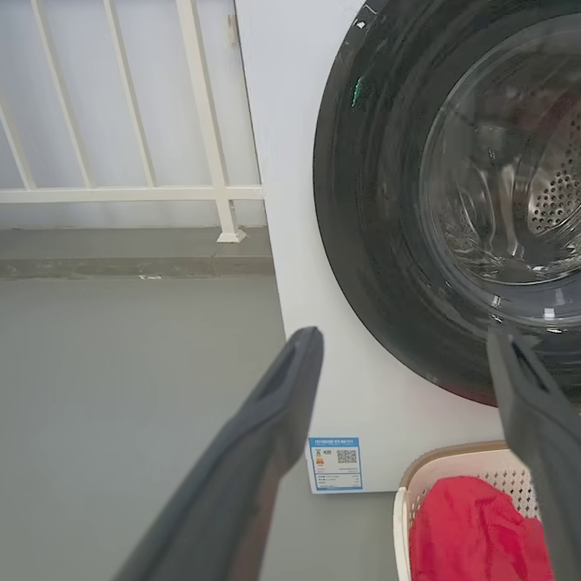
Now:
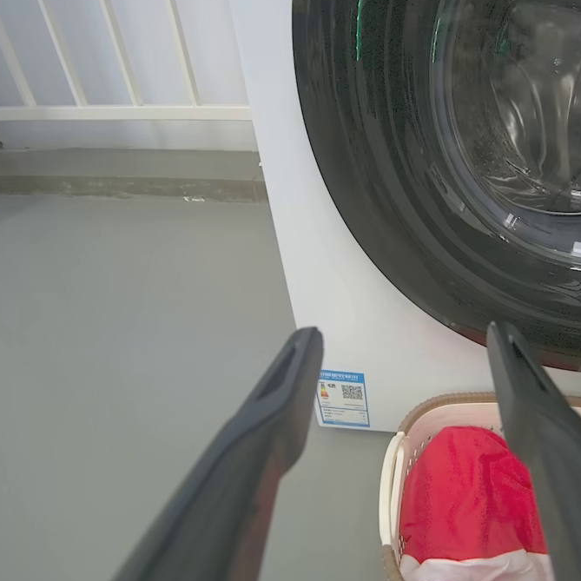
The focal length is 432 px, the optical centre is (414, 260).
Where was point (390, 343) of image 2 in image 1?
[381, 406]
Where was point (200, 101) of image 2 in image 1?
[156, 183]
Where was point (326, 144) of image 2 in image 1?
[337, 237]
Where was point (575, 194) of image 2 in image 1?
[526, 266]
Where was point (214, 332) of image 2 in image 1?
[191, 412]
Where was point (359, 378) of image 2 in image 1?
[354, 442]
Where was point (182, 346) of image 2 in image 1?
[159, 429]
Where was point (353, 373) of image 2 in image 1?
[348, 438]
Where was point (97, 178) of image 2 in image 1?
[45, 261]
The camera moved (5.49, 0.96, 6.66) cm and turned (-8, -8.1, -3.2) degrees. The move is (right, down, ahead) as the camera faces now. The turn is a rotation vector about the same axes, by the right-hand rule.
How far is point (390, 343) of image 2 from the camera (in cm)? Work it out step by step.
Same point in image 1: (381, 406)
Lens distortion: small
With the camera's turn undone = (381, 406) rotated by (8, 8.1, 3.2) degrees = (436, 341)
Shift in x = 436 - 390 = 46 px
Pixels from centre = 436 - 414 = 22 px
Depth = (focal length * move right - pixels from centre * move ahead) / shift = (432 * 5.49 - 22 * 6.66) / 46 = (2371.68 - 146.52) / 46 = 2225.16 / 46 = 48.4 cm
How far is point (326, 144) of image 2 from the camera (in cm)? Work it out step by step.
Same point in image 1: (337, 237)
Lens distortion: small
With the camera's turn undone = (337, 237) rotated by (8, 8.1, 3.2) degrees = (401, 174)
Shift in x = 401 - 326 = 75 px
Pixels from centre = 401 - 414 = -13 px
Depth = (focal length * move right - pixels from centre * move ahead) / shift = (432 * 5.49 - (-13) * 6.66) / 75 = (2371.68 - (-86.58)) / 75 = 2458.26 / 75 = 32.8 cm
